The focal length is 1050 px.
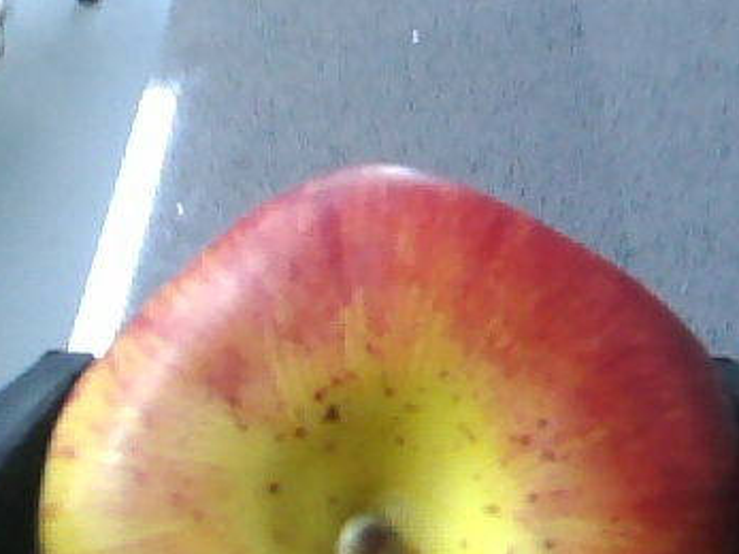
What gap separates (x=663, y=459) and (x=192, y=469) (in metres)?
0.04

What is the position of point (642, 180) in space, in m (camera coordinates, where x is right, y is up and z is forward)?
(0.159, 0.056, 0.607)

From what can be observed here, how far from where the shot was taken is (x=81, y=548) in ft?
0.31

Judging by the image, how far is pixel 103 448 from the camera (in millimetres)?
96

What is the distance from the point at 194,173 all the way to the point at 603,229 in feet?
0.82

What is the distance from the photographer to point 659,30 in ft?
2.29

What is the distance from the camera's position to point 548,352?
0.317ft

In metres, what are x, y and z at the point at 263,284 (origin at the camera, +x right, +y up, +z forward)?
(-0.010, -0.001, 0.100)

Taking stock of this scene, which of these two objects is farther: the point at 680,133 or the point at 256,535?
the point at 680,133

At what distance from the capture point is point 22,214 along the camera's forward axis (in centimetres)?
191.4

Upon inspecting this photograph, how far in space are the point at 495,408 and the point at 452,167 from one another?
53.9 cm

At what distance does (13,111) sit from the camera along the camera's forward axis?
2107mm

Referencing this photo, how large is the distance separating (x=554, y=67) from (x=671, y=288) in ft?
0.65

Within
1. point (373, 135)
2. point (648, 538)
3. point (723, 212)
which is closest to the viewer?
point (648, 538)

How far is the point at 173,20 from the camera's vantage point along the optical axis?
29.59 inches

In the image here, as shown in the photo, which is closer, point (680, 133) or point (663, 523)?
point (663, 523)

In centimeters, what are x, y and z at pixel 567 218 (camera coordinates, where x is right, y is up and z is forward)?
(11.2, 3.3, 59.3)

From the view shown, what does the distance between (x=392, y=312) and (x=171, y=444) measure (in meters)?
0.02

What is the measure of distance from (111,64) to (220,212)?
167.3 centimetres

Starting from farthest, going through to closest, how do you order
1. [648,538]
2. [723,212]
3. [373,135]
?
1. [373,135]
2. [723,212]
3. [648,538]

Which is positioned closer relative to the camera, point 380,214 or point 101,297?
point 380,214

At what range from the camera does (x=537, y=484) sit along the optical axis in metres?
0.09

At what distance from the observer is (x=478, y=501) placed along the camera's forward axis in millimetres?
95
